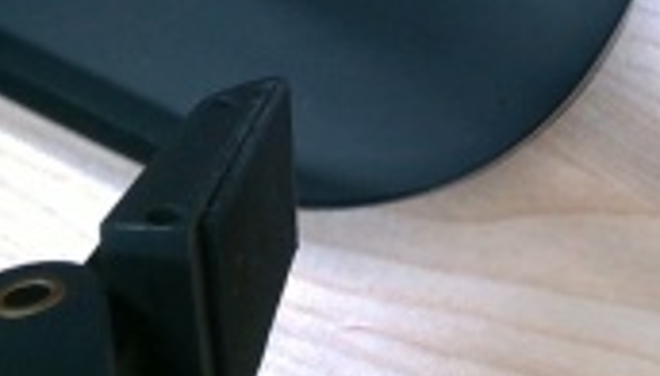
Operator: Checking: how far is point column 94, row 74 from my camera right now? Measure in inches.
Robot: 8.7 in
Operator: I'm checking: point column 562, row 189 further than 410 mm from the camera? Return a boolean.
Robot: false
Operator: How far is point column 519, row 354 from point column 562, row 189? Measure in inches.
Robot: 1.6 in
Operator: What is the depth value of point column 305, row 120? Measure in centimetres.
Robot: 20.7 cm
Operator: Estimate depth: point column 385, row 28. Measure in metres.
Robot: 0.201 m
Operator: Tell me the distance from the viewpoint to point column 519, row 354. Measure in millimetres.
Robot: 194 mm
